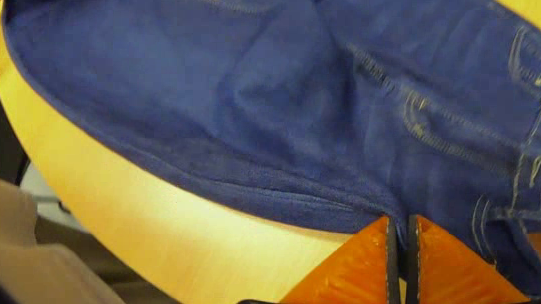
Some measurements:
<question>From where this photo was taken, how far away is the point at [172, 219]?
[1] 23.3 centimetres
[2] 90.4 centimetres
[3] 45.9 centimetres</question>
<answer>1</answer>
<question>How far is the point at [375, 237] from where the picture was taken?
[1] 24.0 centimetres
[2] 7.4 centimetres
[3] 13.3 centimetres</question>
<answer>3</answer>
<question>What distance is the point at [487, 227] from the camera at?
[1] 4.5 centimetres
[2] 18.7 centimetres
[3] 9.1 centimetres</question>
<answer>2</answer>
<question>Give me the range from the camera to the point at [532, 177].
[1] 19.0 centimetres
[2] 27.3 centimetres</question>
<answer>1</answer>
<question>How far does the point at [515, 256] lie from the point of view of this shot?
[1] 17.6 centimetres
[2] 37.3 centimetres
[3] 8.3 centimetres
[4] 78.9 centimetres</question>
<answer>1</answer>
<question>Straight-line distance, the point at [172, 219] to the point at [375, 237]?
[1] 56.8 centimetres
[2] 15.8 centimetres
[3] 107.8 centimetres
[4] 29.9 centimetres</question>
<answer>2</answer>
